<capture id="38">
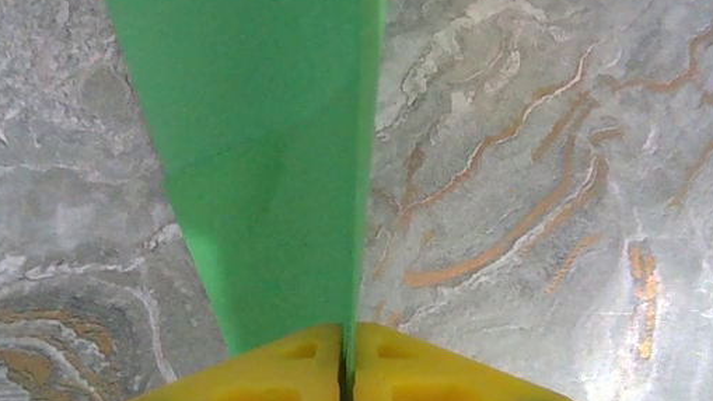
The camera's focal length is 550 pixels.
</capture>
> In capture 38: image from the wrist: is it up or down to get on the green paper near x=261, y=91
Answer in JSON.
{"result": "up"}
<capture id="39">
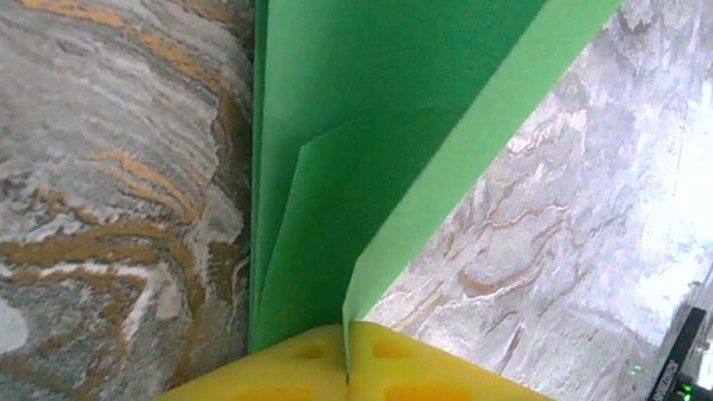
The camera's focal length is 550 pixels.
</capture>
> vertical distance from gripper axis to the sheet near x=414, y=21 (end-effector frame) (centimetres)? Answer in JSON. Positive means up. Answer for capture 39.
{"up_cm": 5.3}
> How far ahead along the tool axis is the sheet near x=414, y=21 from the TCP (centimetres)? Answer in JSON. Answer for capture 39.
{"result_cm": 1.3}
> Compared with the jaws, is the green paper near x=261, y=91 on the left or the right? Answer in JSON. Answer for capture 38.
{"result": "left"}
